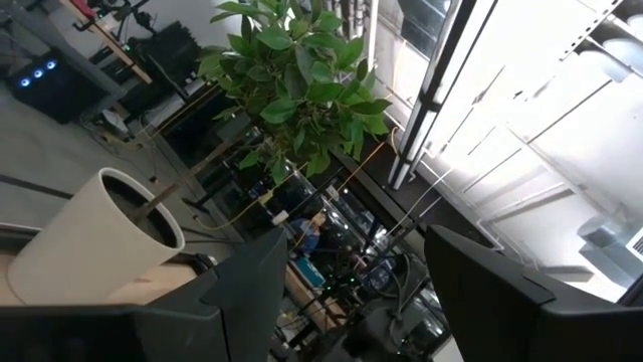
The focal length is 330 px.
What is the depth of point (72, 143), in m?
3.00
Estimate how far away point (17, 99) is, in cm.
275.3
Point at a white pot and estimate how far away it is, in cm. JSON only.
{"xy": [90, 252], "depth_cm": 34.3}
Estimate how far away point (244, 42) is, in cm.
33.5
